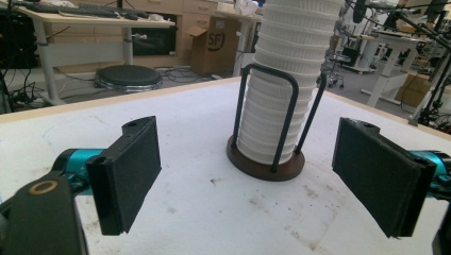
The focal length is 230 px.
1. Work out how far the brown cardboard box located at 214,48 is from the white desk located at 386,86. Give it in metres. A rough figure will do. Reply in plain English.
A string stretched from the brown cardboard box located at 214,48 to the white desk located at 386,86 would measure 1.96 metres.
